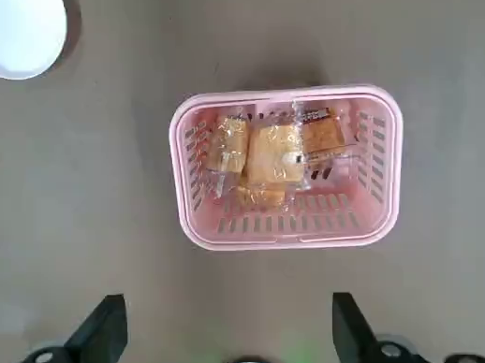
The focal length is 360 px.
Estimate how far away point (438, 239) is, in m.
0.611
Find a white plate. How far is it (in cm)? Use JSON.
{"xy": [8, 12], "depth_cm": 55.0}
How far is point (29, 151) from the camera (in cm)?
61.1
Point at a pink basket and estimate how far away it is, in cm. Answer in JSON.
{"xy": [347, 210], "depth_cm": 53.4}
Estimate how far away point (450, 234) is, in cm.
60.7
